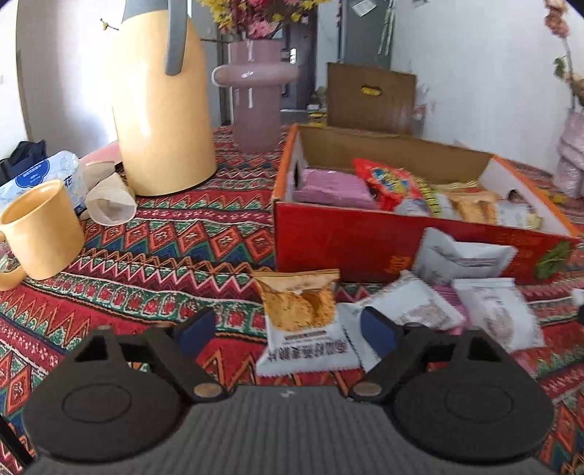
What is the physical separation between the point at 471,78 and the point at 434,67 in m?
0.533

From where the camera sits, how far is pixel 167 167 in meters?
0.309

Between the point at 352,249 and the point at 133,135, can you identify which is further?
the point at 133,135

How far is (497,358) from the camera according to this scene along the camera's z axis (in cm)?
6.5

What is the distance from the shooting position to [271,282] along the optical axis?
7.62 inches

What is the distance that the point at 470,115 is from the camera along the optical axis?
1.120 meters

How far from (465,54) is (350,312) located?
1.698 meters

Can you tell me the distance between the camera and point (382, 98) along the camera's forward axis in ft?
3.267

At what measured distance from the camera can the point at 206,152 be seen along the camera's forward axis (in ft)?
1.131

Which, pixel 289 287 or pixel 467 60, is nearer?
pixel 289 287

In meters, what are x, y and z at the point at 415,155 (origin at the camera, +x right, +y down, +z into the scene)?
(0.187, -0.130, 0.356)

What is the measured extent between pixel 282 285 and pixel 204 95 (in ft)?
0.887

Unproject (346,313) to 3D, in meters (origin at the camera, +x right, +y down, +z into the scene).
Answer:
(0.038, 0.046, 0.172)

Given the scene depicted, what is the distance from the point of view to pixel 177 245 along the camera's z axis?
0.251 meters

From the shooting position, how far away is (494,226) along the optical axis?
6.40 inches

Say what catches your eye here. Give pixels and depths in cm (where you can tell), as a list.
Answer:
- white wrapper [413, 306]: 15.8 cm
- orange-and-white cracker packet [304, 322]: 16.9 cm
- yellow mug [39, 229]
- red box [350, 241]: 18.7 cm
- red chip bag [390, 180]: 26.7 cm
- patterned tablecloth [153, 248]: 24.5 cm

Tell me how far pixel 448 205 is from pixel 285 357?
20.9 cm

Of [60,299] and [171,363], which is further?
[60,299]
